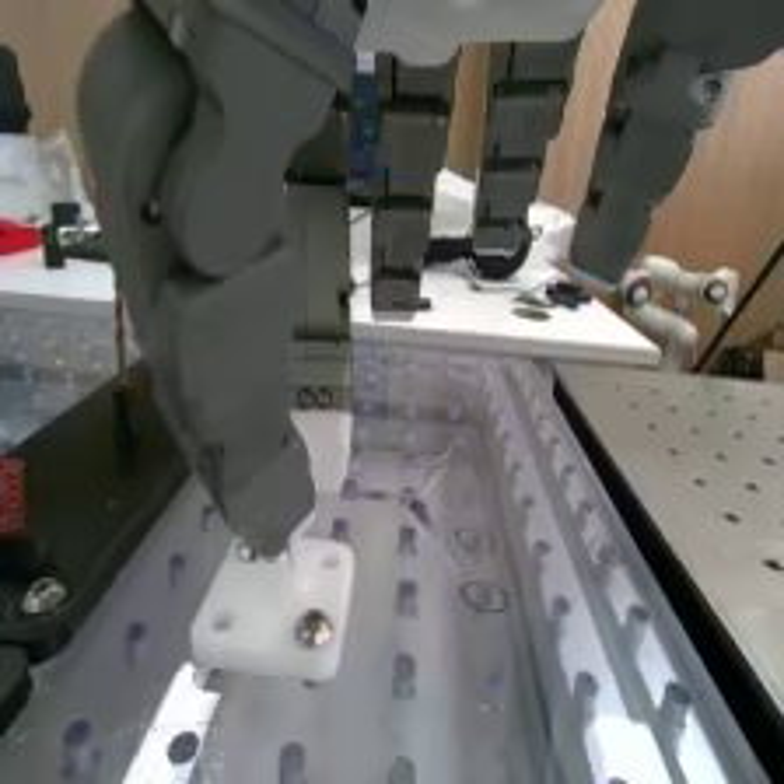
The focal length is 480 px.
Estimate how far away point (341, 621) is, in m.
0.132
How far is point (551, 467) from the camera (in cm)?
22.4
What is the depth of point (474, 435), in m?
0.247
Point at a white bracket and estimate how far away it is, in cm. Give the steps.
Location: (281, 614)
Opposite edges: (212, 588), (348, 603)
Size in the image = sqrt((348 - 212)**2 + (603 - 588)**2) = 137 px
True size ~ 3.9 cm
Depth = focal length * true size / size in the image = 480 * 3.9 / 137 = 13.7 cm
